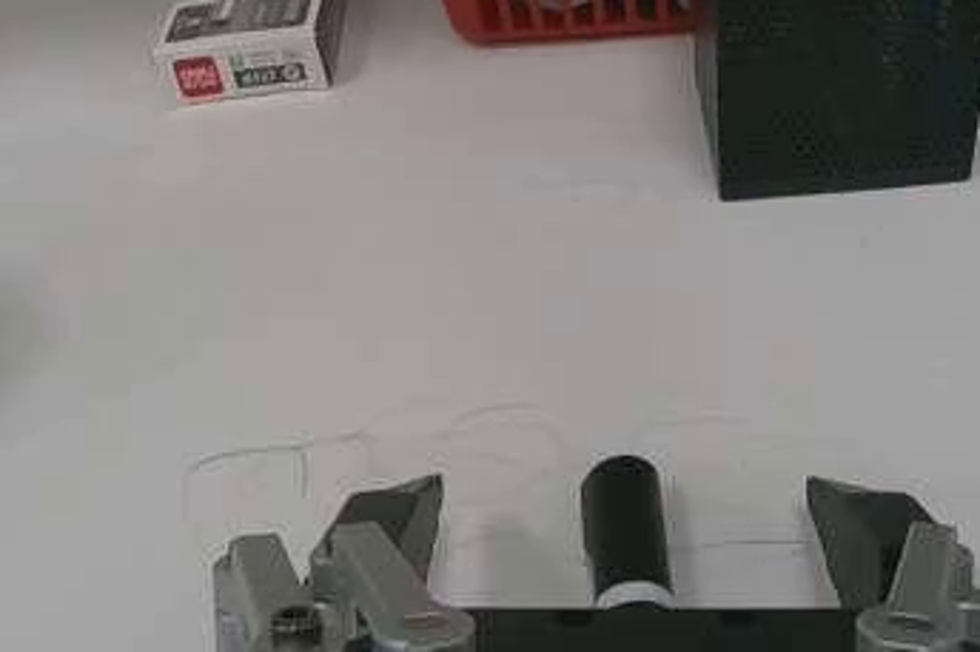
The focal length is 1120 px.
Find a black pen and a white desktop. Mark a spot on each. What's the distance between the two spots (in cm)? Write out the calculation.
Black pen: pixel (619, 519), depth ≈ 21.6 cm
White desktop: pixel (101, 419), depth ≈ 27.5 cm
Offset across the image ≈ 12.6 cm
Depth offset = 27.5 − 21.6 = 5.9 cm
Straight-line distance = √(offset across the image² + depth offset²) = √(12.6² + 5.9²) = 13.9 cm
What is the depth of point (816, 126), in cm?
30.3
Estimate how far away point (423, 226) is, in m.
0.325
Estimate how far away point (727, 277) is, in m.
0.294
